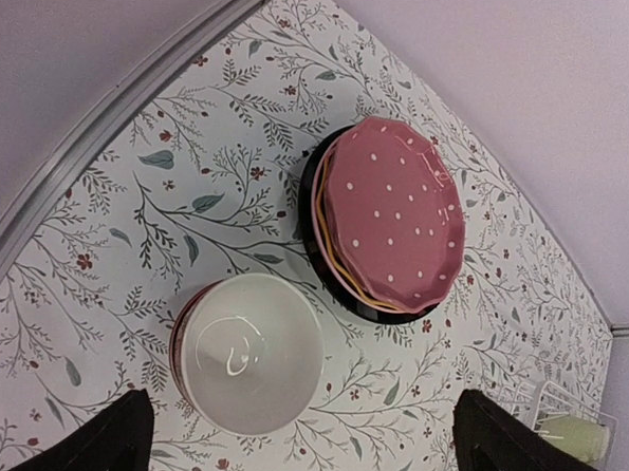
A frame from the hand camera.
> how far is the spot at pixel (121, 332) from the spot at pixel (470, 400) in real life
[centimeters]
~27.2 cm
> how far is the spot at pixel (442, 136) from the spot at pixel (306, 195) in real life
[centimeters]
~27.6 cm
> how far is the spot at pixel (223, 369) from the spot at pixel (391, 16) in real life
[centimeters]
~49.6 cm
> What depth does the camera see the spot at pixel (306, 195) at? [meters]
~0.329 m
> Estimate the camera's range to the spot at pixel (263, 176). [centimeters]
~35.0 cm
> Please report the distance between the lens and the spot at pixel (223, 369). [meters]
~0.265 m
